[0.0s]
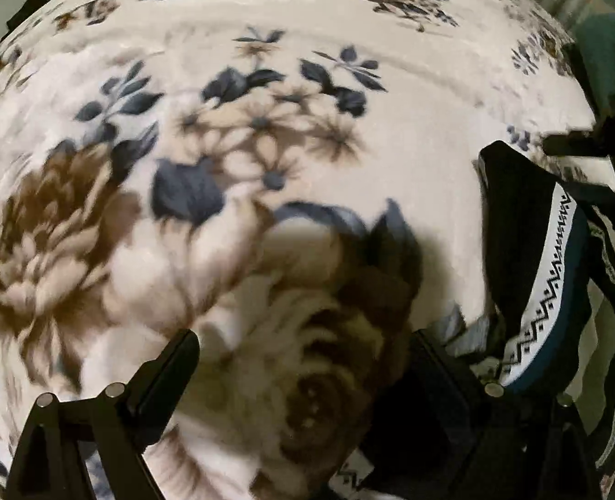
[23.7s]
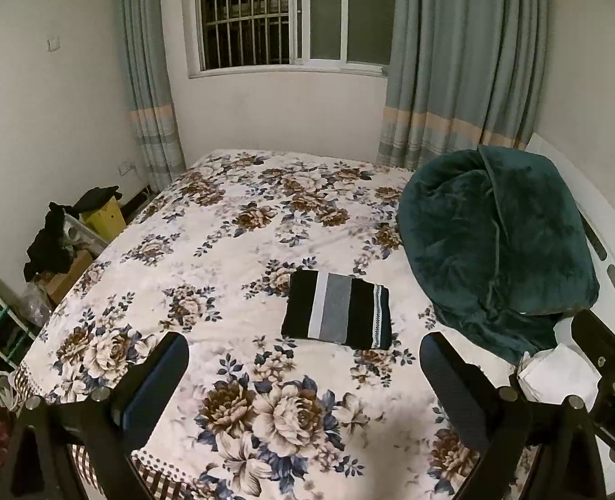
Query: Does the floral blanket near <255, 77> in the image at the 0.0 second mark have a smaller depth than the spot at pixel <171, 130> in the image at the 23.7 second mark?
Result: yes
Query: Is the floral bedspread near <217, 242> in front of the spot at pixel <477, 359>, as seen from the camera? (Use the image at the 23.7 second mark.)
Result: no
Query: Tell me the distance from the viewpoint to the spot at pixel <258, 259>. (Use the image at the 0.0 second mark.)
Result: ~5 in
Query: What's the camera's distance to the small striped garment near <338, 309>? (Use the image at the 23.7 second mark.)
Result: ~31 in
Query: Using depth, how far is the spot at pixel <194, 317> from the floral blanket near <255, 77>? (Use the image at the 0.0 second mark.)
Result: ~6 in
